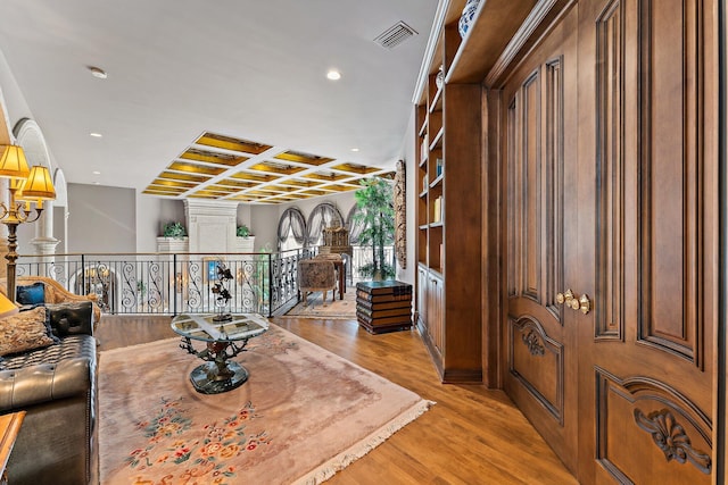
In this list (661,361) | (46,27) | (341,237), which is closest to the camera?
(661,361)

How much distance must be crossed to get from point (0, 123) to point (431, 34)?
3.94 metres

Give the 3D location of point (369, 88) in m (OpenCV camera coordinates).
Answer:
(0.05, -1.53, 3.12)

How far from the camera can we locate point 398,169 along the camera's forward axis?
463cm

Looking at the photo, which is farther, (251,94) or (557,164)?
(251,94)

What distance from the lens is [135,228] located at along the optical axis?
367 inches

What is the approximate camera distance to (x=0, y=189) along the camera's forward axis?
3189 mm

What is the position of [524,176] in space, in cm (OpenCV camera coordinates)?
(97, -40, 190)

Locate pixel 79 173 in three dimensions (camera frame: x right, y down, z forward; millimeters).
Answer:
(-6100, -1485, 6734)

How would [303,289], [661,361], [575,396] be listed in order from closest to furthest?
[661,361]
[575,396]
[303,289]

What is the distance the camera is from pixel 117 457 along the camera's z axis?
1.61 meters

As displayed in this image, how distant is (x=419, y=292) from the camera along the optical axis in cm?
371

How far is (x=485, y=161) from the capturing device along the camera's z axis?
7.43ft

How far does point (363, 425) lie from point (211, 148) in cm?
456

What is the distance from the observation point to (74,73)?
271 centimetres

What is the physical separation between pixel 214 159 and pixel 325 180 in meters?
2.60

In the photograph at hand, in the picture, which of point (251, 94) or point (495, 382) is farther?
point (251, 94)

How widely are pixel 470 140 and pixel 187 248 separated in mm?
10458

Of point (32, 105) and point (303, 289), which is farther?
point (303, 289)

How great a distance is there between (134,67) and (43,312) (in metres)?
2.05

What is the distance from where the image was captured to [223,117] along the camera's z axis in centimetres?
368

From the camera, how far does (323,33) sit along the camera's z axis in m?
2.23

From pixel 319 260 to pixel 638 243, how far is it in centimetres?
462
